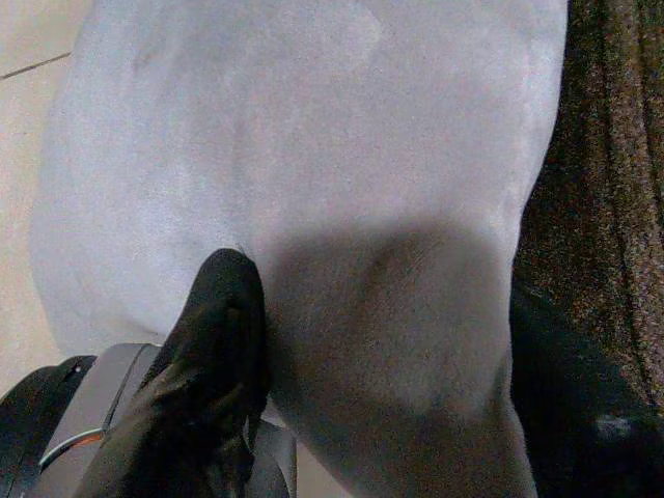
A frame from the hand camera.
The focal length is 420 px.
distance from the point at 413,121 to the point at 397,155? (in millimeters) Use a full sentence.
In the real scene, the point at 413,121 and the point at 397,155 are separated by 6 millimeters, point to point.
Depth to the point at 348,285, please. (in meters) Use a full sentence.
The point at 348,285 is at a depth of 0.071 meters.
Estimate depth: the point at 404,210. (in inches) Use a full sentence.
From the lens, the point at 404,210 is about 2.8 inches away.
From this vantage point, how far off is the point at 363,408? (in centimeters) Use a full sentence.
The point at 363,408 is at a depth of 7.0 centimeters.
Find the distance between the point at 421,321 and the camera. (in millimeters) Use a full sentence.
The depth of the point at 421,321 is 67 millimeters.
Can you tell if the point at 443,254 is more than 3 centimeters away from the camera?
Yes.
